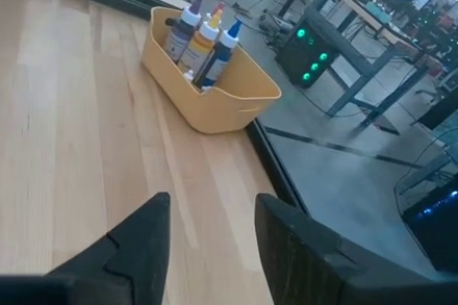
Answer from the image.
Projected onto the approach axis, the distance from the fingertips to the blue-capped bottle at (x=213, y=67) comes to 44.2 centimeters.
